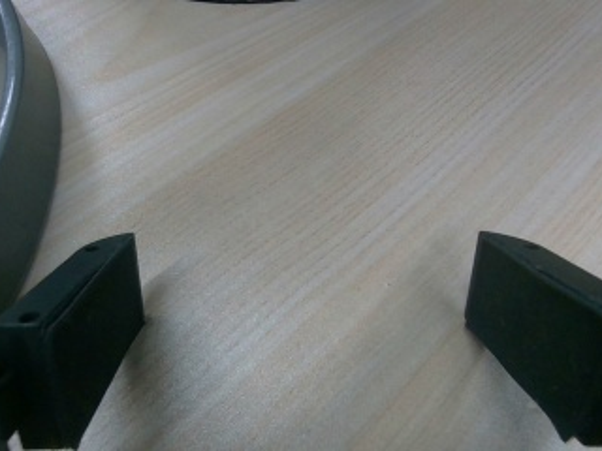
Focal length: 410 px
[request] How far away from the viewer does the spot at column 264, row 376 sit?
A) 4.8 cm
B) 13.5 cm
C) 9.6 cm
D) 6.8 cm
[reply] C) 9.6 cm
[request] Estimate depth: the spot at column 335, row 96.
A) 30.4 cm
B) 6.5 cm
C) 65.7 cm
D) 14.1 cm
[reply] D) 14.1 cm
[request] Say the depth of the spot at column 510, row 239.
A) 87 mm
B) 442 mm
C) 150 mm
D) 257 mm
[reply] A) 87 mm
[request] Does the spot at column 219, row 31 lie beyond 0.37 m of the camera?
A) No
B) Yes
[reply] A) No
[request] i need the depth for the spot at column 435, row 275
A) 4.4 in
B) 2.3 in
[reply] A) 4.4 in
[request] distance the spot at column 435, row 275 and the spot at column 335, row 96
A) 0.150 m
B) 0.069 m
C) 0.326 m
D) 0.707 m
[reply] B) 0.069 m
